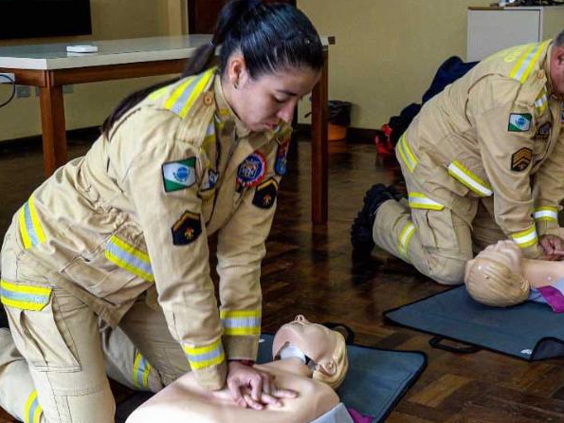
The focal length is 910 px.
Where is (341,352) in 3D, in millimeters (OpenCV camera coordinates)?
(145, 341, 2202)

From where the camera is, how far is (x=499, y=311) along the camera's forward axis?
9.12 feet

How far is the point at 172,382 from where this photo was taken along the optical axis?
195cm

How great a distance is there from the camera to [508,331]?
2.61 metres

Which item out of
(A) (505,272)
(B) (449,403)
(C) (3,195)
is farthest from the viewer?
(C) (3,195)

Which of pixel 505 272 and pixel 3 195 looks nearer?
pixel 505 272

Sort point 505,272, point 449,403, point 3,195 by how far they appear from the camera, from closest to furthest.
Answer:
point 449,403
point 505,272
point 3,195

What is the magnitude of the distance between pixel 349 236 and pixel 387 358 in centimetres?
136

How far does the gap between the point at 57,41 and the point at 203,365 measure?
4585 mm

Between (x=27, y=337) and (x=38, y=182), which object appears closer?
(x=27, y=337)

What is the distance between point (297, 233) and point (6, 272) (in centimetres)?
198

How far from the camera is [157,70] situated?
3197 millimetres

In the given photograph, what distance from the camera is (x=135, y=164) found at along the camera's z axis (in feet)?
5.51

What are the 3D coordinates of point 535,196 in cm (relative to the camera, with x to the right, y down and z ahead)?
(88, -5, 313)

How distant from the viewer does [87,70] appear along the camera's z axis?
113 inches

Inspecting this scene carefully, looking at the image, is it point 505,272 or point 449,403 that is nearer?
point 449,403

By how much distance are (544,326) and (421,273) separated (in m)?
0.66

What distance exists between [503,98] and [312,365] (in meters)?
1.16

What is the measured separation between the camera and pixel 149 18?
6.70m

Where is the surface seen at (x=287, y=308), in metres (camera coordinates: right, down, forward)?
(0.02, 0.31, 2.88)

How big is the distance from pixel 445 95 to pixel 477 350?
1063 millimetres

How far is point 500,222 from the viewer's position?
2.93 m

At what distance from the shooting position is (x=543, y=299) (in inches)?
111
